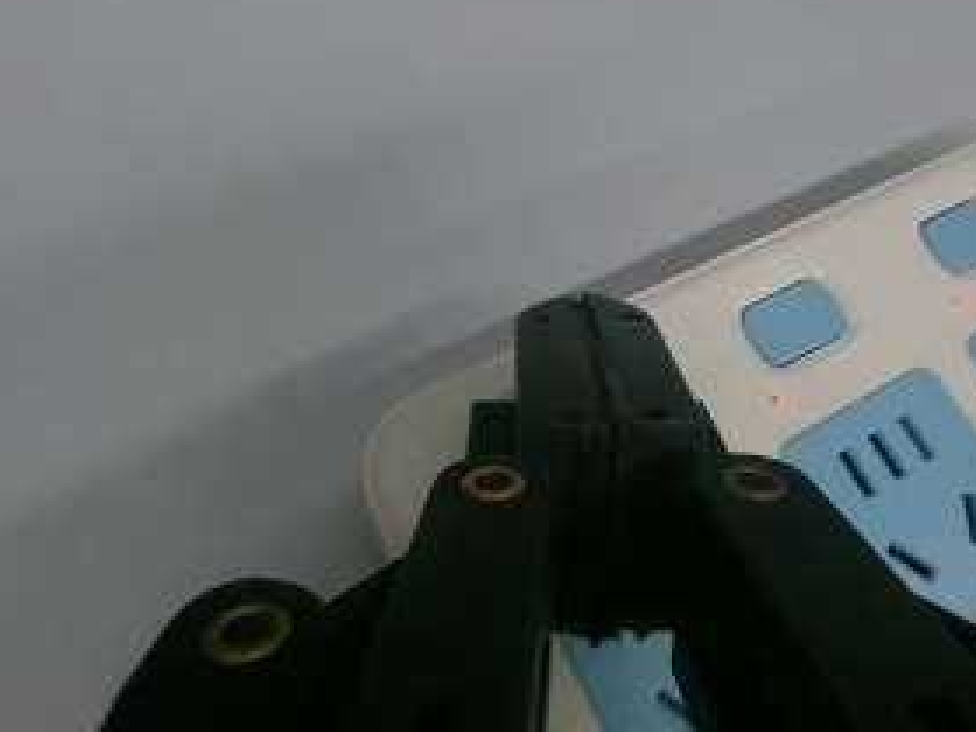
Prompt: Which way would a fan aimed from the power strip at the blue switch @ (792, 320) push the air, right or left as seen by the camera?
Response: Left

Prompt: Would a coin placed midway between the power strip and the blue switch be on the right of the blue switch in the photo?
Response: Yes

